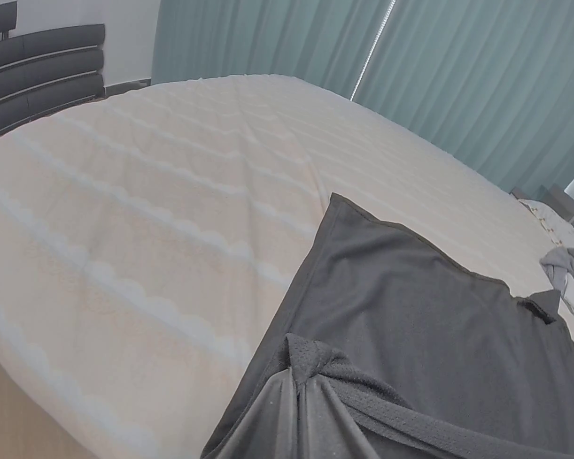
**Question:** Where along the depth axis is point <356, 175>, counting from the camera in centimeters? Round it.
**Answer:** 41

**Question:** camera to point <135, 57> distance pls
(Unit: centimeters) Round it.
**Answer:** 160

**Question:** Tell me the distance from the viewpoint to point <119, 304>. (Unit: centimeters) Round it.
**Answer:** 14

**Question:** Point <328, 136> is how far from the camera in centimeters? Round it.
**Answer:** 52

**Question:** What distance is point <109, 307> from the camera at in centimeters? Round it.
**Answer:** 14

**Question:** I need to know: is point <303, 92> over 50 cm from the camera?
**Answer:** Yes.

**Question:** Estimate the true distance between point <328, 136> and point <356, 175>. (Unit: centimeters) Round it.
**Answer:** 16

